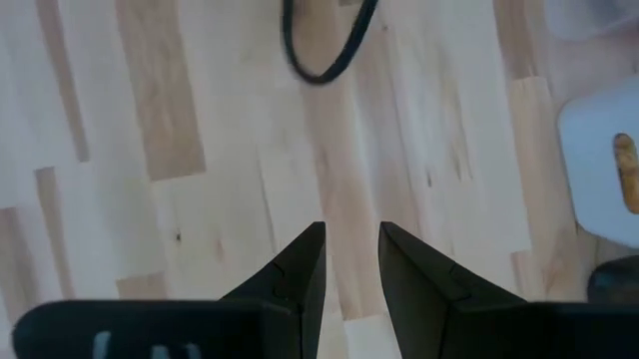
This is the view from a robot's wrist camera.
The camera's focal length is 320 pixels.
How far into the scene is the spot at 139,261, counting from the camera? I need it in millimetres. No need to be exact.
263 millimeters from the camera.

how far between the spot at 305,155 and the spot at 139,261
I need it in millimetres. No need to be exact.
Around 162 millimeters, point to point.

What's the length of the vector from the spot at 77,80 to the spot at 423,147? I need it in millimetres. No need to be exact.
It's about 289 millimeters.

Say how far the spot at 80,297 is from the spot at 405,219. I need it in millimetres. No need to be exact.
Around 277 millimeters, point to point.

